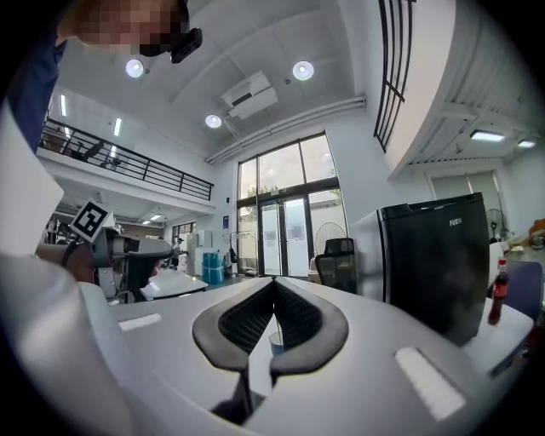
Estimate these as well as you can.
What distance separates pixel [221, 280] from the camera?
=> About 133.5 in.
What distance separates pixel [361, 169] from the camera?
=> About 105.2 in.
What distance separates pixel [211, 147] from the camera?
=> About 197.8 in.
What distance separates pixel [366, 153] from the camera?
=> About 103.2 in.
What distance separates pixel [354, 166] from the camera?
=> About 108.9 in.
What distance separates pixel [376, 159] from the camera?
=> About 97.8 in.
